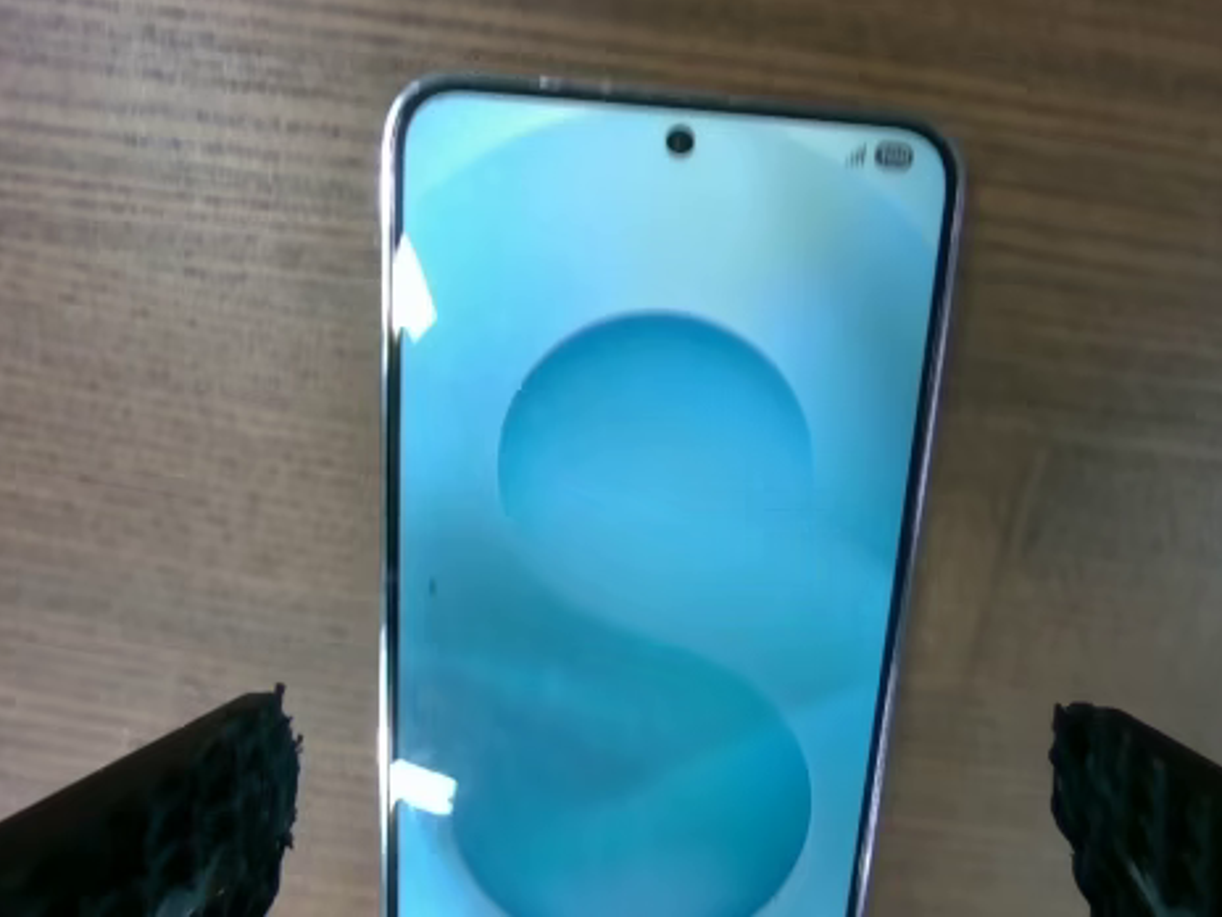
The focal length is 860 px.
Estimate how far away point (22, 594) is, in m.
0.119
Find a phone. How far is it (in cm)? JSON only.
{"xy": [670, 256], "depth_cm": 10.8}
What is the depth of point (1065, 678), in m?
0.129
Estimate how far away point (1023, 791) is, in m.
0.133
